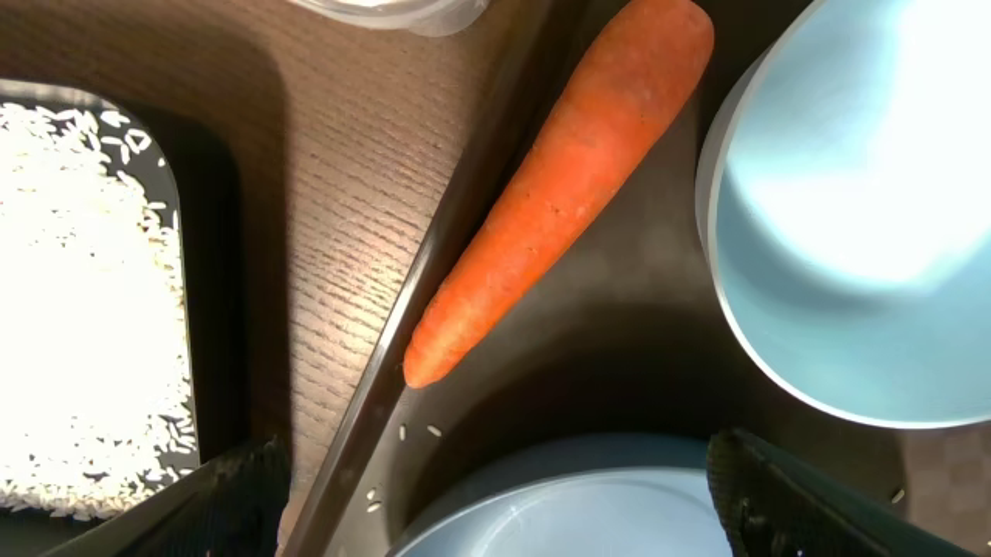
In this photo, the way the light-blue cup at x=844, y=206 must go, left or right, to reach the short orange carrot is left.
Vertical direction of the short orange carrot from the light-blue cup in the frame: up
